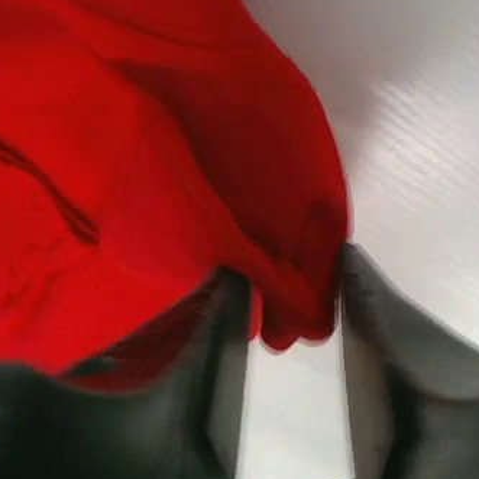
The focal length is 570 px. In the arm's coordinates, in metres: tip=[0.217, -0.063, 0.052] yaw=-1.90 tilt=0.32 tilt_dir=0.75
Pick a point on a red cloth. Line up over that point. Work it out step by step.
Red cloth: at (81, 130)
Going straight down, the gripper lands at: (306, 231)
Error right in the image ≈ -0.067 m
Error up in the image ≈ 0.016 m
Image right, in the arm's axes = (cos(yaw), sin(yaw)) = (cos(-1.90), sin(-1.90)) = (-0.323, -0.946)
Image up, in the arm's axes = (-sin(yaw), cos(yaw)) = (0.946, -0.323)
Move = error right · image right + error up · image up = -0.067 · (-0.323, -0.946) + 0.016 · (0.946, -0.323) = (0.037, 0.058) m
Goal = tip + move = (0.217, -0.063) + (0.037, 0.058) = (0.254, -0.005) m
Length of the move = √(0.037² + 0.058²) = 0.069 m
Lined up already (within 0.02 m)? 0.069 ≥ 0.02, so no
